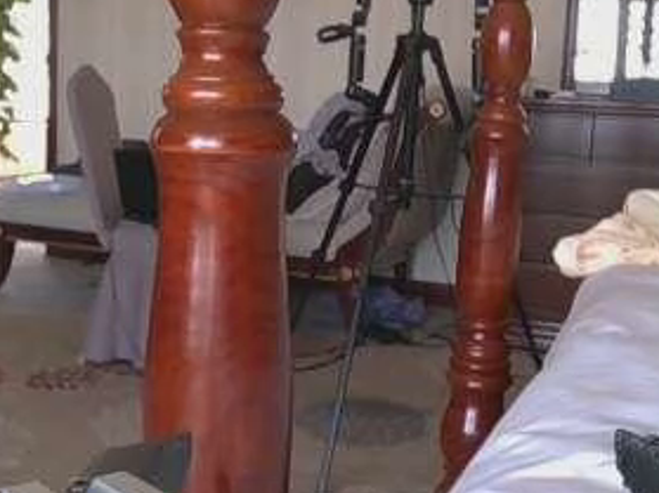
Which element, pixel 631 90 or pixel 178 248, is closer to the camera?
pixel 178 248

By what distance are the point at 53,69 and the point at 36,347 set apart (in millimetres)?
1952

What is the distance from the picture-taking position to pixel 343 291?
3.359 meters

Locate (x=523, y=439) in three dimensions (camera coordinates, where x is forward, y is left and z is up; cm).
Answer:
(66.6, -13.9, -13.9)

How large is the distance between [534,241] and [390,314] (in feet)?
1.915

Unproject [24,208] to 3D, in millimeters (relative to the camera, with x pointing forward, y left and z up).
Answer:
(3677, 1193, 149)

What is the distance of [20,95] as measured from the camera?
18.176 ft

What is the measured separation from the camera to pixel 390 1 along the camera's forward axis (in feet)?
12.541

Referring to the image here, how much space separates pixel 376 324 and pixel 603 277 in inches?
82.82

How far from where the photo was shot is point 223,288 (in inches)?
21.86

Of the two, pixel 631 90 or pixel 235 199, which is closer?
pixel 235 199

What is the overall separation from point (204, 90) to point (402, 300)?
117.25 inches

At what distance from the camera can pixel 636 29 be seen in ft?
11.380

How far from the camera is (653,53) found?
11.353 ft

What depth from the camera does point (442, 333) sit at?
3.455m

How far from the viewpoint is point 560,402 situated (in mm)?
736

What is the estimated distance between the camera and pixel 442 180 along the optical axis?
3.658 m

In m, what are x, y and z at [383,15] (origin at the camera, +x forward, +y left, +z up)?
(3.839, -0.227, 0.960)

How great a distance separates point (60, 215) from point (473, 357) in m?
2.559

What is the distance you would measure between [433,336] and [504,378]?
6.456 ft
